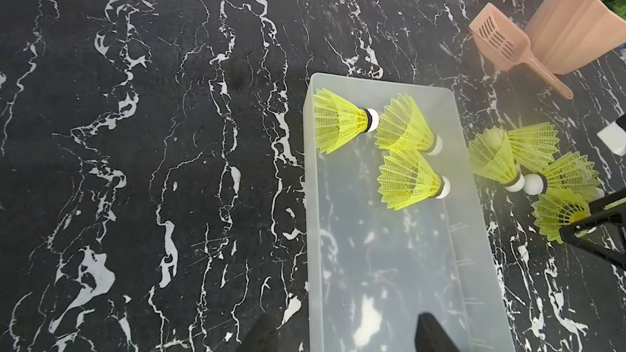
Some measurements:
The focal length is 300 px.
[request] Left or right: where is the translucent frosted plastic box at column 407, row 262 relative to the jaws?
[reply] Right.
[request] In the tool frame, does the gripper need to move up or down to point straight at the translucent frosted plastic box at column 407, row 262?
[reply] Down.
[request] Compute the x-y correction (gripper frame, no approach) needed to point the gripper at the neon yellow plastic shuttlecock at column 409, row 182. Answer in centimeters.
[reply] Right by 6.2 centimeters / down by 6.7 centimeters.
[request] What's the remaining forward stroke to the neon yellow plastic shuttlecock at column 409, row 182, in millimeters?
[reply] 199 millimeters.
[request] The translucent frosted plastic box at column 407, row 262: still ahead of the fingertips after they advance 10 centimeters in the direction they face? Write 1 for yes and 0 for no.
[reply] 1
